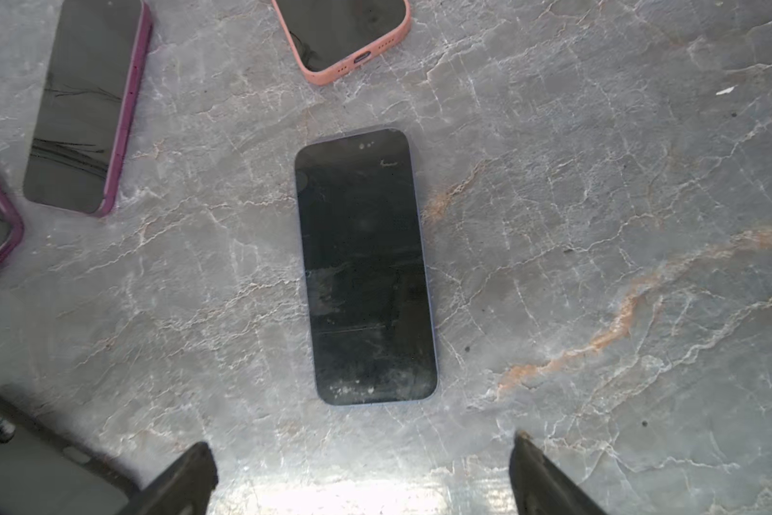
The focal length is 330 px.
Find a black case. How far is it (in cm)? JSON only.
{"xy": [31, 478], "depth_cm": 22.2}
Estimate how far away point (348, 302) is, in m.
0.19
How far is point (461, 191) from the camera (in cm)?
19.0
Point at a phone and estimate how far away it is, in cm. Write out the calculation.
Position in the image: (365, 264)
Edge pixels: (351, 135), (378, 402)
Size in the image = √((378 - 351)² + (402 - 135)²) = 268 px
Actual size ≈ 14.5 cm
Distance = focal length · actual size / size in the image = 330 · 14.5 / 268 = 17.9 cm
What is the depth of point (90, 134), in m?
0.23
